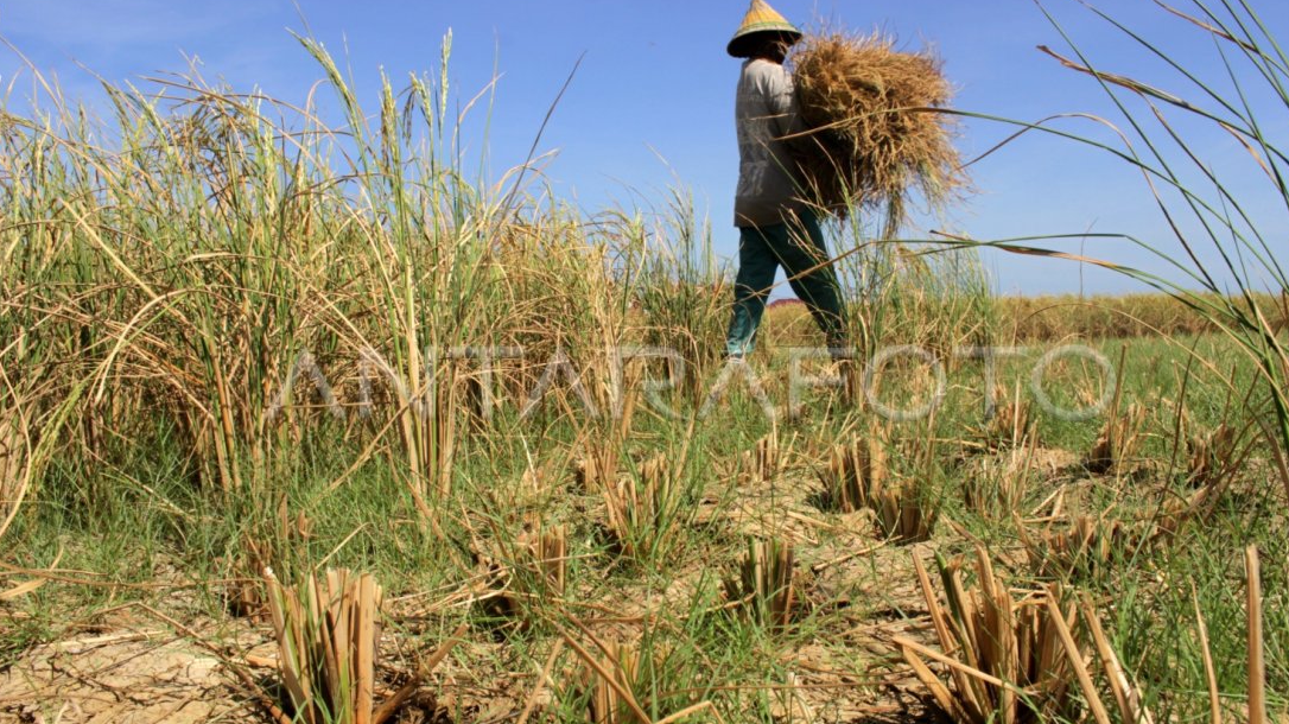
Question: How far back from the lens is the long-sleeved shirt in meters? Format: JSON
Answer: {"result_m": 4.74}

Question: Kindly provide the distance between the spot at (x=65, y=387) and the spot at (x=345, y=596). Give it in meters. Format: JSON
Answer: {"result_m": 1.38}

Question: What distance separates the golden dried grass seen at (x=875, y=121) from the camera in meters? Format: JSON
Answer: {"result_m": 4.64}

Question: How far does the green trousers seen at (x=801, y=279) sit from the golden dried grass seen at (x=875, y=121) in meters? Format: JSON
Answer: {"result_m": 0.76}

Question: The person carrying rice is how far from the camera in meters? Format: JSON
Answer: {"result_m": 4.88}

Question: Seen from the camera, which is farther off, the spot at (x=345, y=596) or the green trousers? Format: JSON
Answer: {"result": "green trousers"}

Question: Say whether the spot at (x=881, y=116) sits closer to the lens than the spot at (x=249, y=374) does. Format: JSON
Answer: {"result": false}

